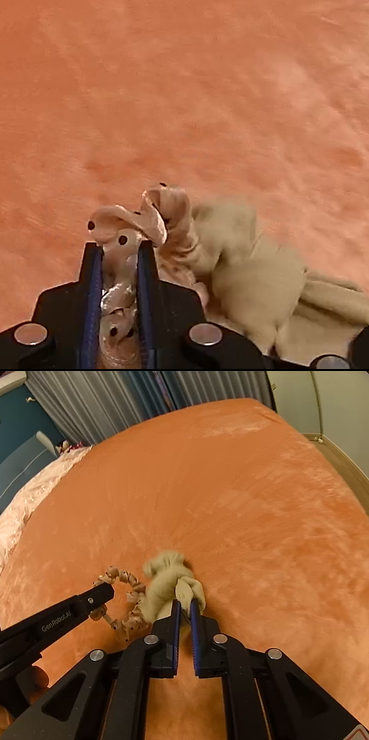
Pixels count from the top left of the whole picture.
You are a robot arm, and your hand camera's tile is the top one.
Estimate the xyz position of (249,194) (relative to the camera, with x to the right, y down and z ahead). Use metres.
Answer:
(0.037, 0.006, 0.235)

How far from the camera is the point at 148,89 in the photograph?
23.3 cm

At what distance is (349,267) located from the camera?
24.8 cm

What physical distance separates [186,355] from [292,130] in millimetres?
213

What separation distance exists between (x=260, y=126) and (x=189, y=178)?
0.221ft

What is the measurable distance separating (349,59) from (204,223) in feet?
0.896

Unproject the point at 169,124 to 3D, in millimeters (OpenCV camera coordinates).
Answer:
(-8, -33, 229)

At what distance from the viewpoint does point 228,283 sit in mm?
157

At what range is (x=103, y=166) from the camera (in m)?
0.201

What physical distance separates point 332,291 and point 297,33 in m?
0.236

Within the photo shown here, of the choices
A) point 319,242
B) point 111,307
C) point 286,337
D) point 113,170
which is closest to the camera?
point 111,307

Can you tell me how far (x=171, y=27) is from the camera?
262mm

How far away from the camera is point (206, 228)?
153mm

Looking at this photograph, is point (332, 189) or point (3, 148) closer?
point (3, 148)

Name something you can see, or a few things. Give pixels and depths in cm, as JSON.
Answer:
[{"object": "spotted pink scrunchie", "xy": [120, 309], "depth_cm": 12.4}]

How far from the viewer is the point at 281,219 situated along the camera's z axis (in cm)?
23.8

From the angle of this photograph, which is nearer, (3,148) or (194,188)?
(3,148)

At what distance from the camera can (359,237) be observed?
26.2 cm
